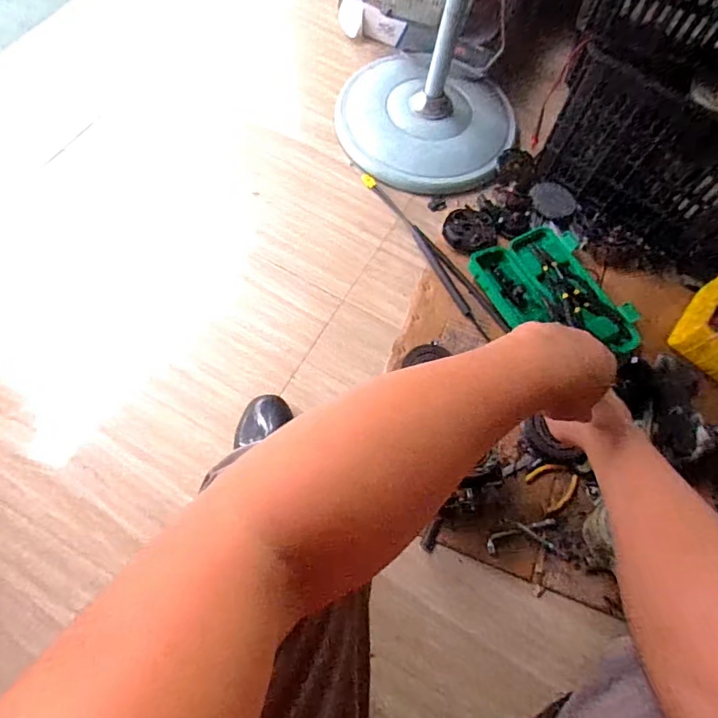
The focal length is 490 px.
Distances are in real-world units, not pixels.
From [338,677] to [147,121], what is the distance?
114.9 centimetres

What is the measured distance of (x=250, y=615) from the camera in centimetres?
19.3

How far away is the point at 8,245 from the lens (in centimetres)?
94.4

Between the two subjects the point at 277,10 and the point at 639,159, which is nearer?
the point at 639,159

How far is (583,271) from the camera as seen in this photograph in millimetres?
953

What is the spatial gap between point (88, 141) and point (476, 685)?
49.01 inches

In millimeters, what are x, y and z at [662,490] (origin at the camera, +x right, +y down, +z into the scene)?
(225, 98, 363)

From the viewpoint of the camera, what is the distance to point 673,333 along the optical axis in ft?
2.935

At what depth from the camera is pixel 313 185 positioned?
39.51 inches

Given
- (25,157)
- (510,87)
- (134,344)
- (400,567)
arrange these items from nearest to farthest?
(400,567)
(134,344)
(25,157)
(510,87)

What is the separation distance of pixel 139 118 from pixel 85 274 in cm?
39.4

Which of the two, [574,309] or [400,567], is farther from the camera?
[574,309]

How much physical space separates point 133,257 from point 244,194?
0.257 metres

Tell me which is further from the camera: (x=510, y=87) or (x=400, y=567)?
(x=510, y=87)

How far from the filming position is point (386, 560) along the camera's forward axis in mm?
283

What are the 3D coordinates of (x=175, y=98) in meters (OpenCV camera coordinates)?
(-0.418, -0.595, 1.114)

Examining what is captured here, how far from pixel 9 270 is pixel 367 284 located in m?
0.681

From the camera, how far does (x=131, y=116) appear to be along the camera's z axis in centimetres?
107.6

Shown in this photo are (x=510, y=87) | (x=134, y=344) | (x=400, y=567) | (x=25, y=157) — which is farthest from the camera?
(x=510, y=87)

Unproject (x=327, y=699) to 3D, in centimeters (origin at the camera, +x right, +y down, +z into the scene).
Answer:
(-2.0, 21.1, 30.3)

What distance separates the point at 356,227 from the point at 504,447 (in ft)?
1.671

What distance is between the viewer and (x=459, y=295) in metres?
0.926

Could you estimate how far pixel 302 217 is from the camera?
3.211 ft
